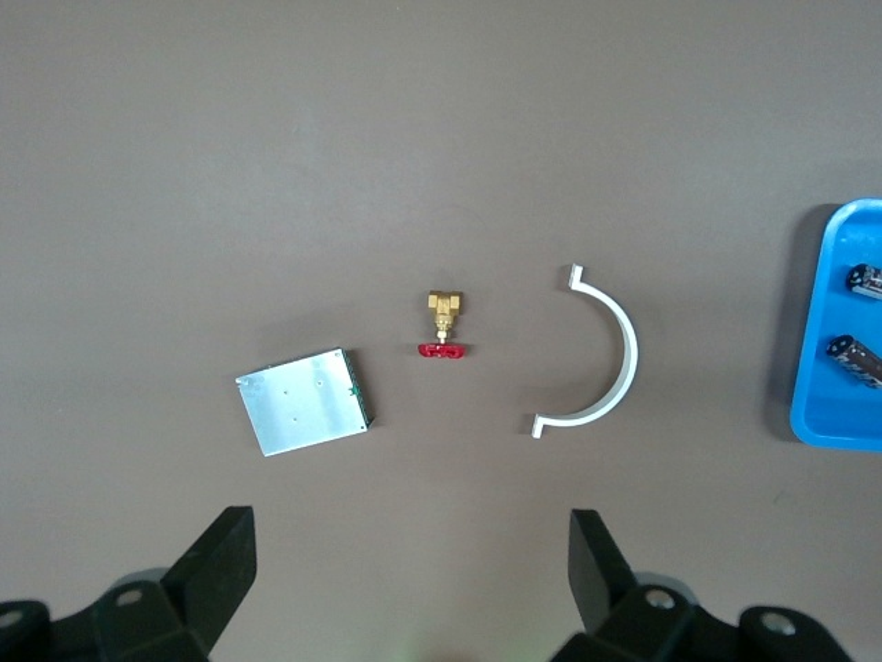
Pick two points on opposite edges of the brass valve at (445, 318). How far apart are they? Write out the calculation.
True span ≈ 5.4 cm
Endpoints: (445, 293), (445, 342)
Apparent span = 342 - 293 = 49 px
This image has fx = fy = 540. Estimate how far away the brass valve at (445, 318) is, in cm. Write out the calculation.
Distance from the camera = focal length * true span / apparent span = 540 * 5.4 / 49 = 59.5 cm
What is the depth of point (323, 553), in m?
0.677
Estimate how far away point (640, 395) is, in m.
0.612
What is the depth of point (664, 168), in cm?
56.6
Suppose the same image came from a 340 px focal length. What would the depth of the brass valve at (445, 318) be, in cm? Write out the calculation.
Distance from the camera = focal length * true span / apparent span = 340 * 5.4 / 49 = 37.5 cm
